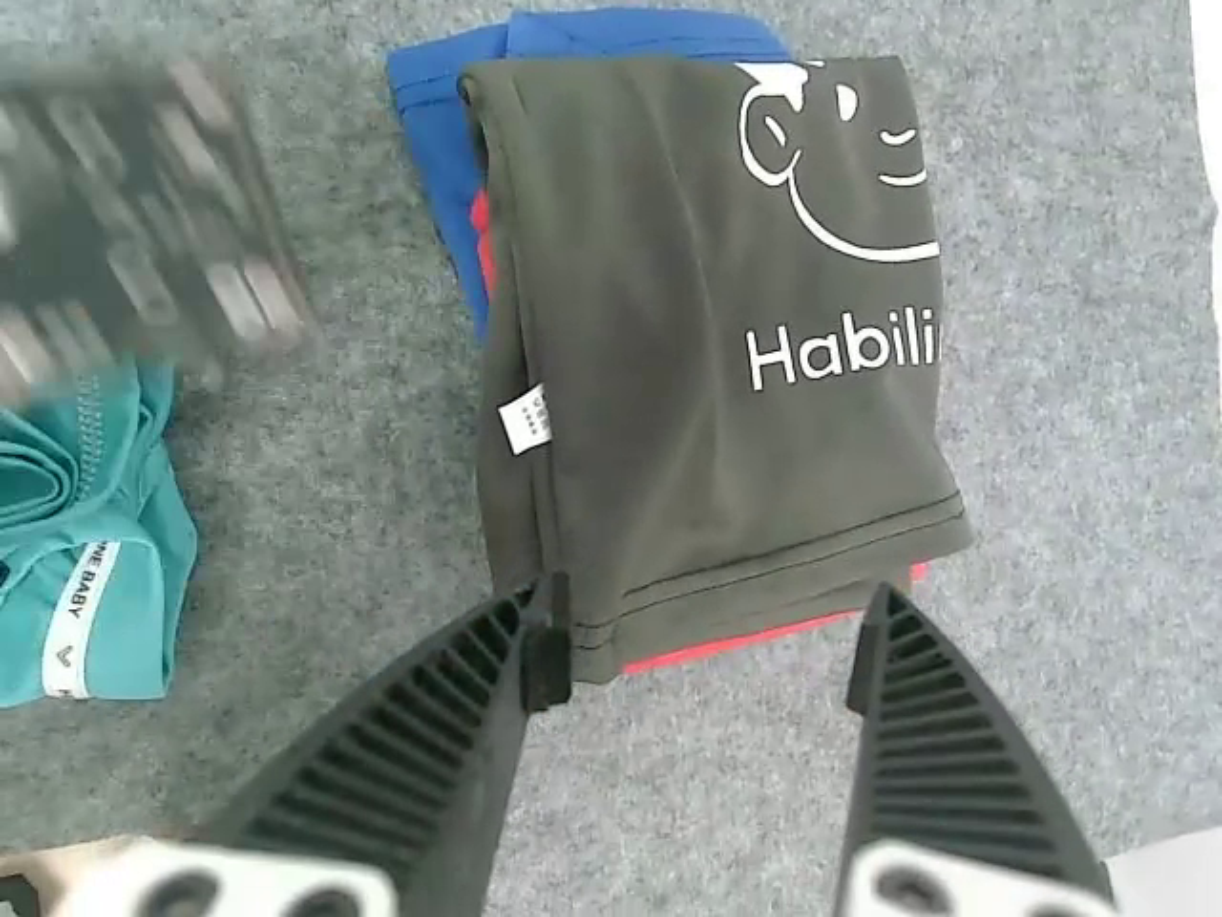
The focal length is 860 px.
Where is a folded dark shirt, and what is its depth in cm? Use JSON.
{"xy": [726, 304], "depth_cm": 26.3}
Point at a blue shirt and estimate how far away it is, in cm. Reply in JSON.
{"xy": [432, 85], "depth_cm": 28.3}
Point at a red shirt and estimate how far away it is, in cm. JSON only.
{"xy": [715, 650], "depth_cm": 29.9}
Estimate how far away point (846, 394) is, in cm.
28.3
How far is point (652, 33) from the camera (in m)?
0.287
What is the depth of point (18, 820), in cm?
24.5
